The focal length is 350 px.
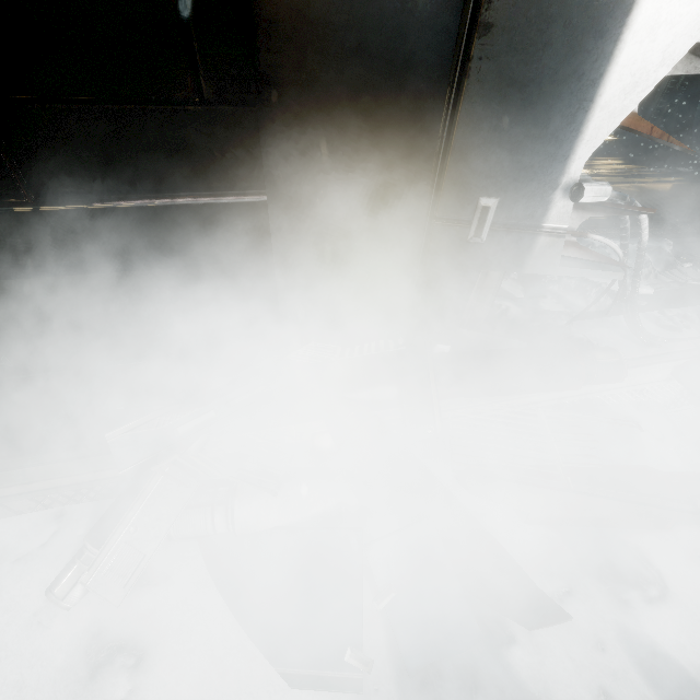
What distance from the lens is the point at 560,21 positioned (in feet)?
4.70

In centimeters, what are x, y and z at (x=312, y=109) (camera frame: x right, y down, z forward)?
(-20, -127, 185)

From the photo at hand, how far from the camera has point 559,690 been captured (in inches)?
59.8

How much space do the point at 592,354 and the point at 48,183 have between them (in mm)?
3465

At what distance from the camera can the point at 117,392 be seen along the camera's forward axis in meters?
2.29

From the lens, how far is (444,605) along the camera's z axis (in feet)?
5.67

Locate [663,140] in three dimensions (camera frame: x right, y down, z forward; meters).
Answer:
(1.51, -1.01, 1.69)

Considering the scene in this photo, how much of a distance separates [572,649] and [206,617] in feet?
5.76

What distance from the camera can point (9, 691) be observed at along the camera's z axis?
153 cm

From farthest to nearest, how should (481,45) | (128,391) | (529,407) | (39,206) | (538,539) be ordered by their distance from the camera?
(529,407) → (128,391) → (538,539) → (39,206) → (481,45)

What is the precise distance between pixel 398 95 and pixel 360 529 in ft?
7.59

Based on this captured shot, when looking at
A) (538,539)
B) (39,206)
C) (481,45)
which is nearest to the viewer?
(481,45)

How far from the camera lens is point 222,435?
7.19 feet

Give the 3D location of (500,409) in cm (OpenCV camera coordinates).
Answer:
(111, 44, 257)

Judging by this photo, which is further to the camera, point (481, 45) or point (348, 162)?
point (348, 162)

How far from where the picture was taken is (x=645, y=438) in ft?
8.48

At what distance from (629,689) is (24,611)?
2.79 meters

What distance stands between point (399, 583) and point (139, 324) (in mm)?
2125

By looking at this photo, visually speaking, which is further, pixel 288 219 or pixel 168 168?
pixel 288 219

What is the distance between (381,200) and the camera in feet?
7.34

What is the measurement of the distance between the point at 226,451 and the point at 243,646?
0.97 meters

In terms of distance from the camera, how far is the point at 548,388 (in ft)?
8.44
